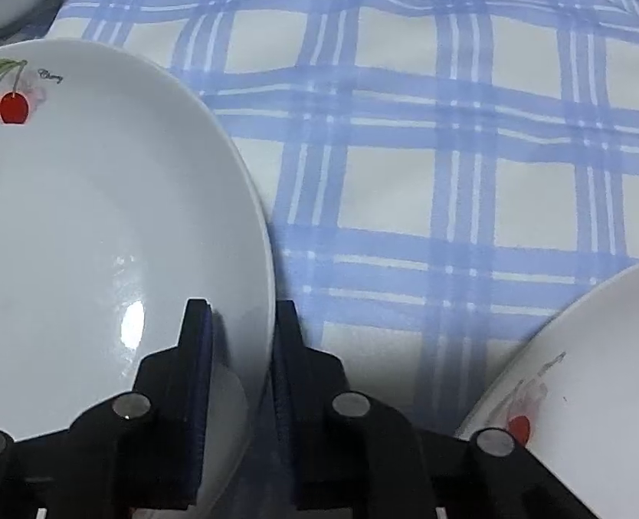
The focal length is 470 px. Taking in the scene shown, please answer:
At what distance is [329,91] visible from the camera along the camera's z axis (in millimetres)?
155

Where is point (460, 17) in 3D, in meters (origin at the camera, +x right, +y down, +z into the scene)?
(0.057, -0.088, 0.155)

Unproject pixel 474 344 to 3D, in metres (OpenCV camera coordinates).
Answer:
(0.046, 0.026, 0.133)

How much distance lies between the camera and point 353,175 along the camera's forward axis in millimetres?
148

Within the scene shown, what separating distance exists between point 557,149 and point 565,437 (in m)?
0.092

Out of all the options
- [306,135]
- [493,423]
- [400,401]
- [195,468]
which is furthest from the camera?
[306,135]

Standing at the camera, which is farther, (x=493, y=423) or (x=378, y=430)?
(x=493, y=423)

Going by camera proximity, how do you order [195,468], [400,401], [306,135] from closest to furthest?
[195,468]
[400,401]
[306,135]

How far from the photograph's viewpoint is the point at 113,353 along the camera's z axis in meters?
0.133

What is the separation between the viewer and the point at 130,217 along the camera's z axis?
0.143 m

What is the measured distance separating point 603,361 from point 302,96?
13.1cm

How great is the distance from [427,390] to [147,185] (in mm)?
105

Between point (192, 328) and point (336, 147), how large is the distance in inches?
3.06

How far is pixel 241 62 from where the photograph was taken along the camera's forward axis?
0.162 metres

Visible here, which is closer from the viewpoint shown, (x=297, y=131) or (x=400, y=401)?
(x=400, y=401)

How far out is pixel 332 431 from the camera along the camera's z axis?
0.079m

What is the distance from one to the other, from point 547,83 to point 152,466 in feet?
0.548

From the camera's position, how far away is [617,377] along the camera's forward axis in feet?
0.396

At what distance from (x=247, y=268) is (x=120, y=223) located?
0.055 metres

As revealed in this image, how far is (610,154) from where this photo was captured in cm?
14.3

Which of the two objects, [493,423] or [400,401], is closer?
[493,423]

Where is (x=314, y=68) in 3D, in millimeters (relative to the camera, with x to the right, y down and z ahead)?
(0, -67, 157)

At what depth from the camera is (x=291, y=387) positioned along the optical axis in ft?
0.291
